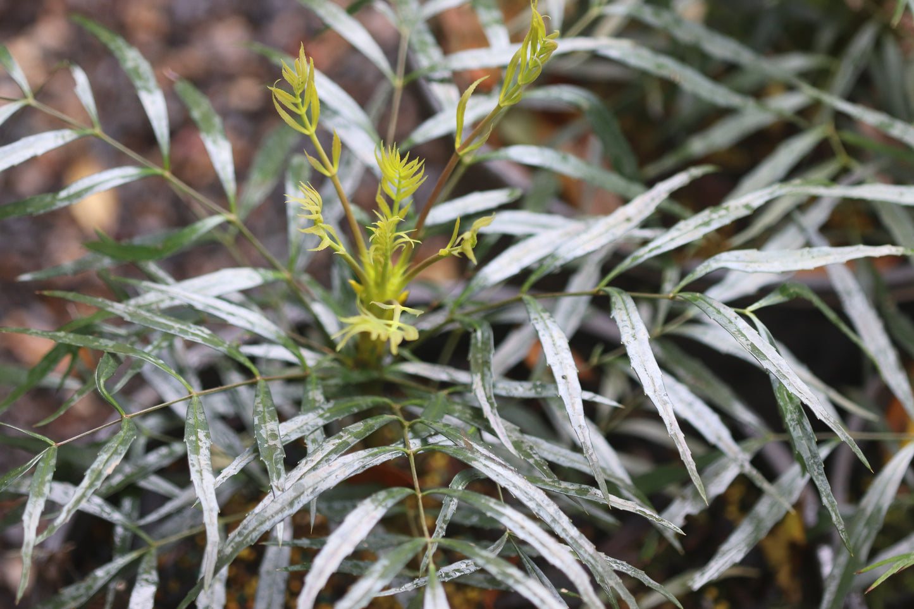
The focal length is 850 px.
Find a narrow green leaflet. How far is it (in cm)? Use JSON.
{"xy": [788, 260], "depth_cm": 35.9}
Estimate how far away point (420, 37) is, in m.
0.468
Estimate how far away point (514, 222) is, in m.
0.442
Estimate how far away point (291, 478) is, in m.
0.309
